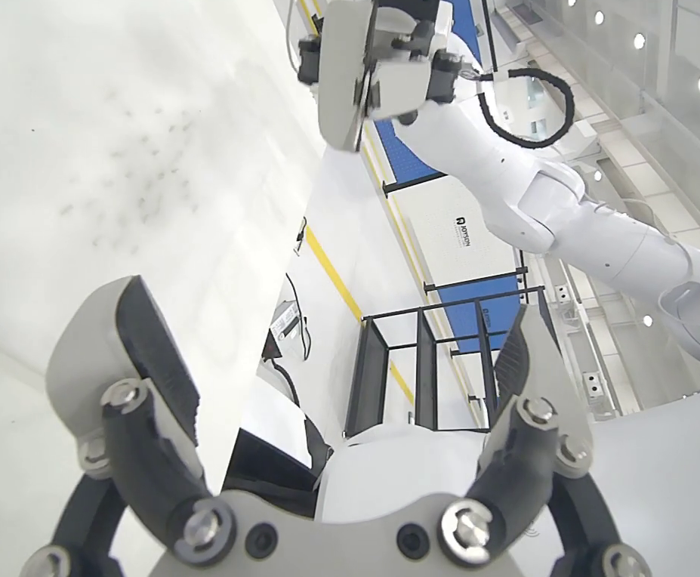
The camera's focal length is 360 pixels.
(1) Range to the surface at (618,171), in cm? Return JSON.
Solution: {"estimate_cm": 508.3}
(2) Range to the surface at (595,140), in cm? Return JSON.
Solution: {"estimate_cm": 522.8}
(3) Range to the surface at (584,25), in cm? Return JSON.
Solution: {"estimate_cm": 534.9}
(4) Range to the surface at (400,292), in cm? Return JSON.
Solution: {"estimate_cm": 354.0}
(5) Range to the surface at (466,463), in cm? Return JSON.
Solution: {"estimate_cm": 40.1}
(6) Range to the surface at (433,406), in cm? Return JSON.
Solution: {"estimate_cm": 212.2}
